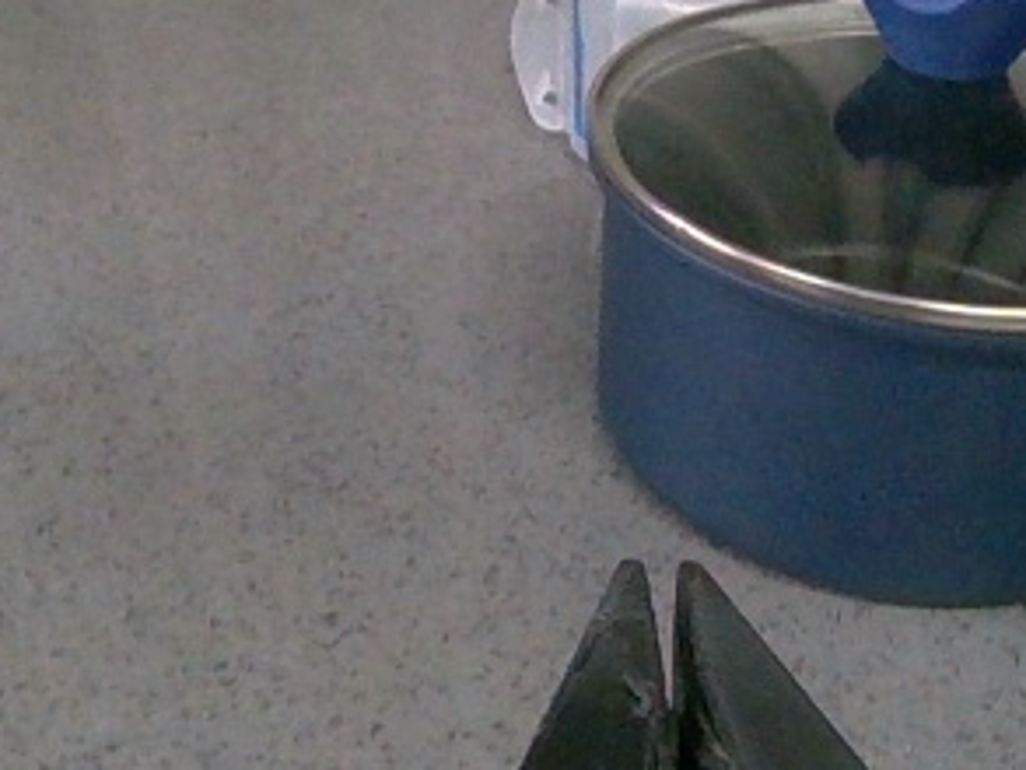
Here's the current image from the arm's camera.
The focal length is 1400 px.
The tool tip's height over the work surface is 16.9 cm.
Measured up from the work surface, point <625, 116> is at 9.0 cm.
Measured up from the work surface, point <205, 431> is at 0.0 cm.
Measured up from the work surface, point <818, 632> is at 0.0 cm.
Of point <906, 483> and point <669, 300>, point <669, 300> is higher.
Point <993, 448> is 5.4 cm above the work surface.
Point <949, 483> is 4.4 cm above the work surface.
